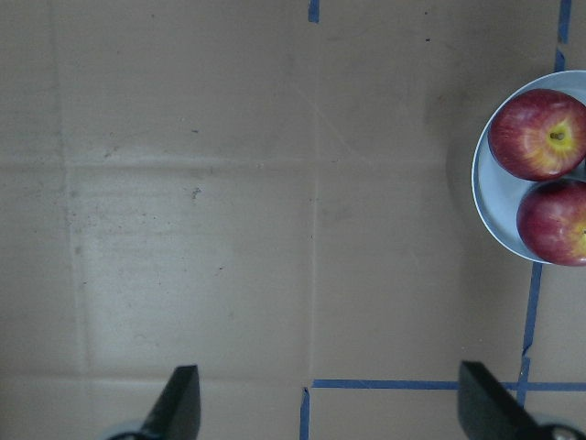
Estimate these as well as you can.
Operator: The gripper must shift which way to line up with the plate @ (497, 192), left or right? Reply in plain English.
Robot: In this image, the plate @ (497, 192) sits on the gripper's right.
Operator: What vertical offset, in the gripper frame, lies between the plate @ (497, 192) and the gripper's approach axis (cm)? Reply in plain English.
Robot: Aligning the fingers with the plate @ (497, 192), as seen in the wrist camera, takes a vertical move of 6.0 cm up.
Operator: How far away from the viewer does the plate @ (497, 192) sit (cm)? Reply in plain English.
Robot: The depth at the plate @ (497, 192) is 40.7 cm.
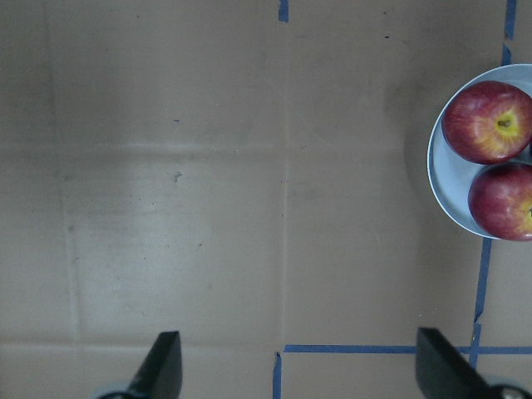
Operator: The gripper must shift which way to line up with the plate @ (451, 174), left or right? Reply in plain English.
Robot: In this image, the plate @ (451, 174) sits on the gripper's right.
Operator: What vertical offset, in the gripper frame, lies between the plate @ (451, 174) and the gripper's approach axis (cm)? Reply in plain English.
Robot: Aligning the fingers with the plate @ (451, 174), as seen in the wrist camera, takes a vertical move of 6.0 cm up.
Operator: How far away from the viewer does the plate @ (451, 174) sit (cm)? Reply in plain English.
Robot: The depth at the plate @ (451, 174) is 40.8 cm.
